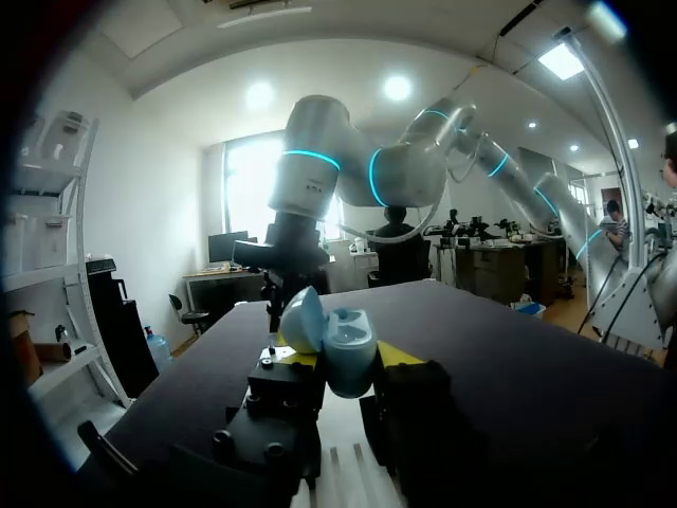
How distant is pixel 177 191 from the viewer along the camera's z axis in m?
1.921

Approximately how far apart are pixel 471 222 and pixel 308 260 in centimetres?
201.0

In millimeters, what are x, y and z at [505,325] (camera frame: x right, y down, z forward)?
(280, 119, 314)

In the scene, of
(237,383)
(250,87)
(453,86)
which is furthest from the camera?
(453,86)

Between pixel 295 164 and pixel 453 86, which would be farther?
pixel 453 86

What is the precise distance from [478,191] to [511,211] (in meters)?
0.656

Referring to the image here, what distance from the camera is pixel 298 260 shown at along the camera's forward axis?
0.960 ft

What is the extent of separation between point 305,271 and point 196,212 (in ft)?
9.301

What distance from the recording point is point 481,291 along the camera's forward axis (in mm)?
1696

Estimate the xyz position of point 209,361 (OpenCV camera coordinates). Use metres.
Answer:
(-0.236, 0.174, 0.297)

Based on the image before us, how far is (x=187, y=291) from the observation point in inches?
80.01

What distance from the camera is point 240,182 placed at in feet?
8.718

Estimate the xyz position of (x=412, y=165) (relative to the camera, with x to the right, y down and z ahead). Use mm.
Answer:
(86, -126, 275)

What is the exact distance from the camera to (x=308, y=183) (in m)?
0.276

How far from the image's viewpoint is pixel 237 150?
101.94 inches

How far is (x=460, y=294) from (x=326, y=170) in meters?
0.467

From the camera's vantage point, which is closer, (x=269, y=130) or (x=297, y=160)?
(x=297, y=160)

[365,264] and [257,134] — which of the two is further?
[257,134]

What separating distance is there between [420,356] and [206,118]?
2.969m

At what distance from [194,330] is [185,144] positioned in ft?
7.507

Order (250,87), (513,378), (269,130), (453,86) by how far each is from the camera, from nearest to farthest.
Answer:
(513,378) < (250,87) < (453,86) < (269,130)

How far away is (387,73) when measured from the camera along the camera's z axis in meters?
1.672

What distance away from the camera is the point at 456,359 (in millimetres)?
257
